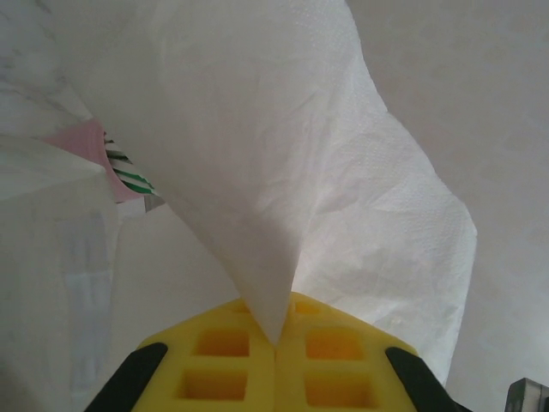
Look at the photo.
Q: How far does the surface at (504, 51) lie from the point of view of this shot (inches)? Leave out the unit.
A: 18.8
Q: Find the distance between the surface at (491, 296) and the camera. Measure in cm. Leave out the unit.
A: 46.6
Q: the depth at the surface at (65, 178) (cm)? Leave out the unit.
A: 21.0
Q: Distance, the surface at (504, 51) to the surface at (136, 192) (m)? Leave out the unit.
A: 0.540
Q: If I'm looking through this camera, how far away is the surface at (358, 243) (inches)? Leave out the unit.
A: 4.6
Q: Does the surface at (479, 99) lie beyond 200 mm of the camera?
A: Yes
